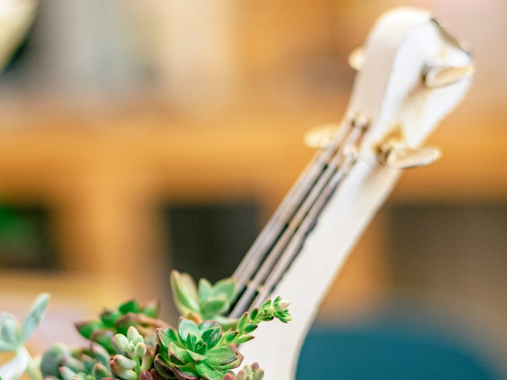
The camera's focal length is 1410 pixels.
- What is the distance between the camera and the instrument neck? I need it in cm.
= 63.2
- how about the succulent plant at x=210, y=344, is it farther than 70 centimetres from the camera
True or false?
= False
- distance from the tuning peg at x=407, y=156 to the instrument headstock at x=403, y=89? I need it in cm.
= 3.5
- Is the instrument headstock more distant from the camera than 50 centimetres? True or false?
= True
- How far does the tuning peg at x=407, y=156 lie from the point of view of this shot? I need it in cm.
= 61.8
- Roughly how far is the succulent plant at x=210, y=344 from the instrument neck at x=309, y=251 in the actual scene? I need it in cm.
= 9.7
